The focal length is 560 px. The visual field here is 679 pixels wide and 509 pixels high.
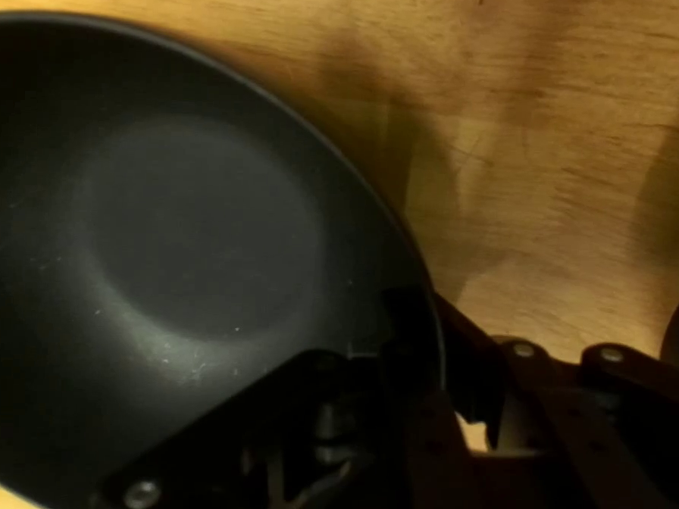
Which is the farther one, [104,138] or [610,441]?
[104,138]

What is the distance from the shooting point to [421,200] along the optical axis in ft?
0.593

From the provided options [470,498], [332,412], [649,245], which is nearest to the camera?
[470,498]

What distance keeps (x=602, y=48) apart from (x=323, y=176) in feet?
0.273

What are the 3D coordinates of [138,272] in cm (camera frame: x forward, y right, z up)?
(19.6, -7.2, -0.6)

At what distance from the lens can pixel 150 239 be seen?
0.190 meters

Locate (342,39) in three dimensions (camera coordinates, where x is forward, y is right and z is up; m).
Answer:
(0.164, 0.001, 0.063)

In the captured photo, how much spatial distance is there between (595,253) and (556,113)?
0.154ft

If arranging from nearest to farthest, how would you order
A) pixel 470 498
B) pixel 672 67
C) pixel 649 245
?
pixel 470 498 → pixel 672 67 → pixel 649 245

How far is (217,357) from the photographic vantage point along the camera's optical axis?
208 mm

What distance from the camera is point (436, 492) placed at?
0.076 metres

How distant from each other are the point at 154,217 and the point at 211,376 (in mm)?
64

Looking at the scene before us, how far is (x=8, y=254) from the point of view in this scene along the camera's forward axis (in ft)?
0.581

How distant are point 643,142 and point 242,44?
121 mm

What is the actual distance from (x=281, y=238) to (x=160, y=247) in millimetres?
43

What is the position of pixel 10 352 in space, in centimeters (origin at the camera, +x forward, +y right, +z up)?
(18.0, -10.9, -3.3)

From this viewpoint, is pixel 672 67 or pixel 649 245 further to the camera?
pixel 649 245

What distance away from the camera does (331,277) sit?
184 millimetres

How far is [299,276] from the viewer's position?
0.191 m

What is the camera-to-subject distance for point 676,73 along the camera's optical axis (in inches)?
6.06

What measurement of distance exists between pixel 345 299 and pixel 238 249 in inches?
1.61

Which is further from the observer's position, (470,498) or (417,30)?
(417,30)

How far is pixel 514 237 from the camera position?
0.181m
